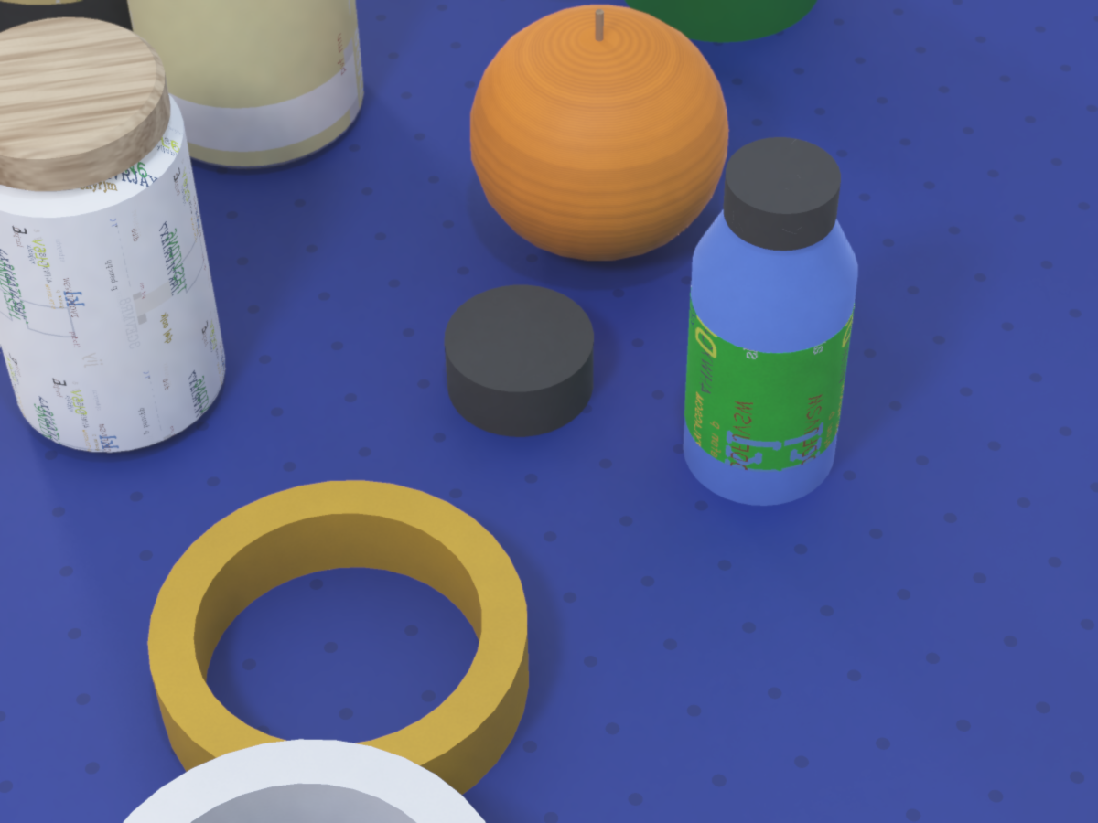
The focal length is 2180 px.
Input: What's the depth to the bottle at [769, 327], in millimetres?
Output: 578
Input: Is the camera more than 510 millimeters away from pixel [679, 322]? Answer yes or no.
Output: Yes
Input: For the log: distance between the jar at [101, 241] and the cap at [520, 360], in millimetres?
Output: 131
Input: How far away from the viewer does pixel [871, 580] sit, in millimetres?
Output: 614
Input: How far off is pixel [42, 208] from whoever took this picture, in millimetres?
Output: 572
